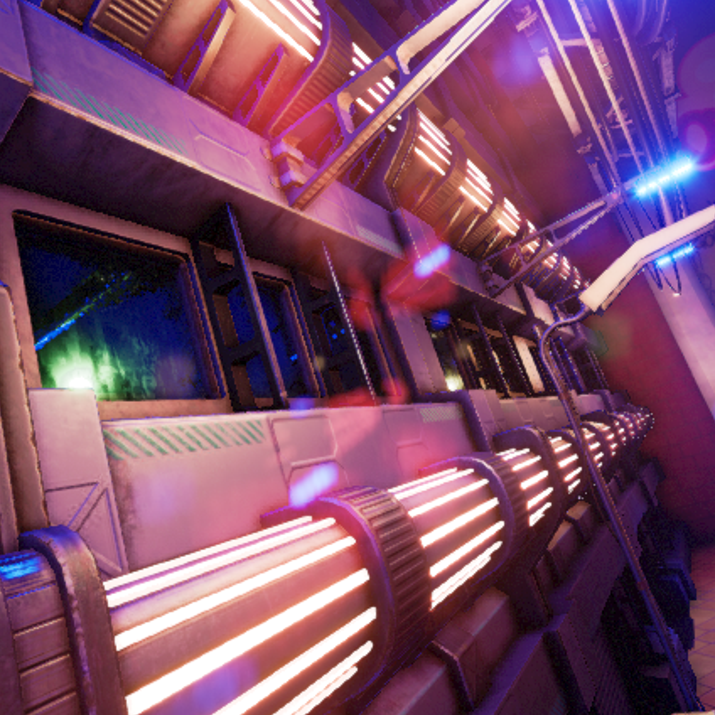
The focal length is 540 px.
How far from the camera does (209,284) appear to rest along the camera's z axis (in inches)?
155

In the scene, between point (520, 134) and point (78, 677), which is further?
point (520, 134)

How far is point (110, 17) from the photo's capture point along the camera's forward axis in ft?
12.9

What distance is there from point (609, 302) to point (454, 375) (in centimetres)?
297

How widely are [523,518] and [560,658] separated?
6.45 feet

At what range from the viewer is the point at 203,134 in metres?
3.79

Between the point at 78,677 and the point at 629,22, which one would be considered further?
the point at 629,22

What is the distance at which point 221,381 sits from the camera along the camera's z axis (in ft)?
12.4

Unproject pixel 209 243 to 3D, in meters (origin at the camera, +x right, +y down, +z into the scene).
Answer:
(-1.10, -0.86, 4.11)

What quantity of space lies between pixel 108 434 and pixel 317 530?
985 mm

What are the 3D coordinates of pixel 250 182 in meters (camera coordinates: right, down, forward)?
(-0.78, -1.29, 4.04)

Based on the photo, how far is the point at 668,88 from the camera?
11118mm

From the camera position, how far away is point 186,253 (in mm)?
3980

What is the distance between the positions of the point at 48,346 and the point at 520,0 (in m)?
7.81

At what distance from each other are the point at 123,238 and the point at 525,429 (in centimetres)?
405

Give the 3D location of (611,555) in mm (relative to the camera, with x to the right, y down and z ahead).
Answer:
(4012, 3124, 8334)

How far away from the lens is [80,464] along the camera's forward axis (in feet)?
6.68

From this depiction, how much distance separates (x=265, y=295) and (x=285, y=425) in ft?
6.28

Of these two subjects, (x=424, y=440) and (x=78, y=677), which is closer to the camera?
(x=78, y=677)

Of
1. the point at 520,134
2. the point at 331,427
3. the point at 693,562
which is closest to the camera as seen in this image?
the point at 331,427

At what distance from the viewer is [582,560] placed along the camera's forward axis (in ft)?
24.1

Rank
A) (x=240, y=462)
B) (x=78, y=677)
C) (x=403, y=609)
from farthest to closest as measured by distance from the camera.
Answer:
(x=240, y=462)
(x=403, y=609)
(x=78, y=677)

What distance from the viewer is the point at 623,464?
46.1 feet
